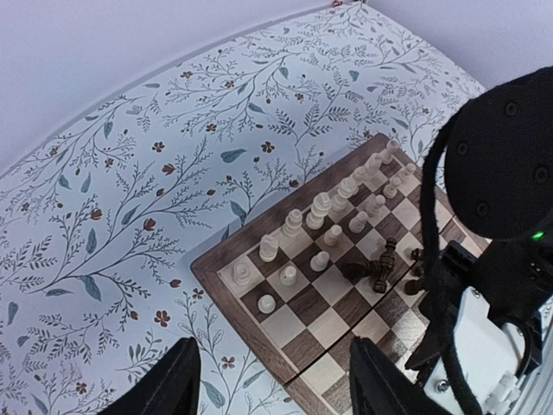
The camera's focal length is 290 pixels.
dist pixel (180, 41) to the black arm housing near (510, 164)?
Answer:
20.1 in
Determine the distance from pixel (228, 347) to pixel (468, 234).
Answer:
11.9 in
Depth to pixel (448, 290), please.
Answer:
5.9 in
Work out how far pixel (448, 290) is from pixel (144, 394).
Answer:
6.5 in
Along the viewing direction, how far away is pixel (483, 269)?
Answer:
5.9 in
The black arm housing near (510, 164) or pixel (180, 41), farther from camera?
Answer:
pixel (180, 41)
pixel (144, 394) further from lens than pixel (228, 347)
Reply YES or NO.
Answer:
NO
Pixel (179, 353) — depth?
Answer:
3.2 in
